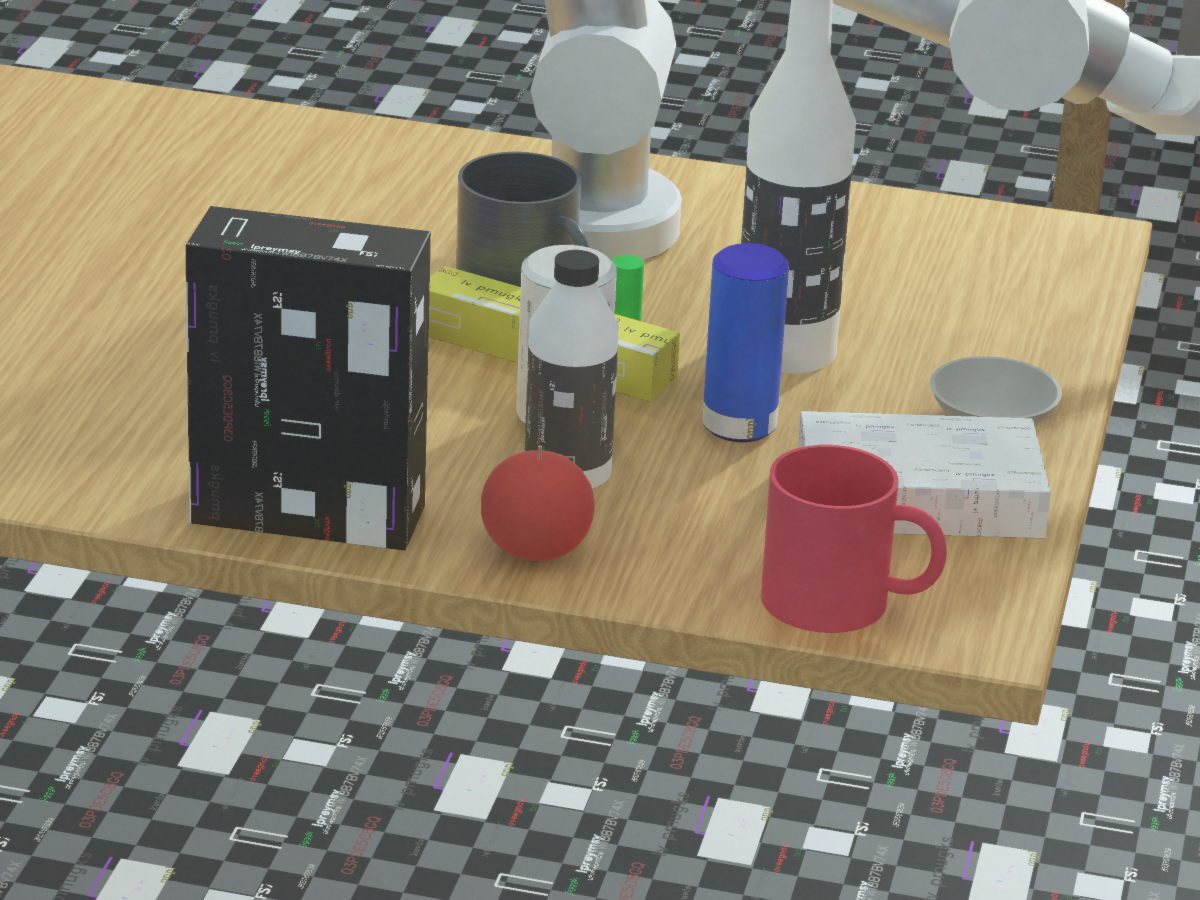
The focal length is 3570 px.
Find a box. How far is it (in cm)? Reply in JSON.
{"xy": [951, 467], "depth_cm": 242.0}
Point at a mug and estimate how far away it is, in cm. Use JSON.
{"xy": [837, 539], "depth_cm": 226.5}
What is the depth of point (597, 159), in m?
2.730
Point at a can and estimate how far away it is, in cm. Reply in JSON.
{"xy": [745, 342], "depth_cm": 247.1}
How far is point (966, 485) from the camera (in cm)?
239.9
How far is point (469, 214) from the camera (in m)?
2.629
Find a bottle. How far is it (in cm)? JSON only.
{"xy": [573, 369], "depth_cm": 239.8}
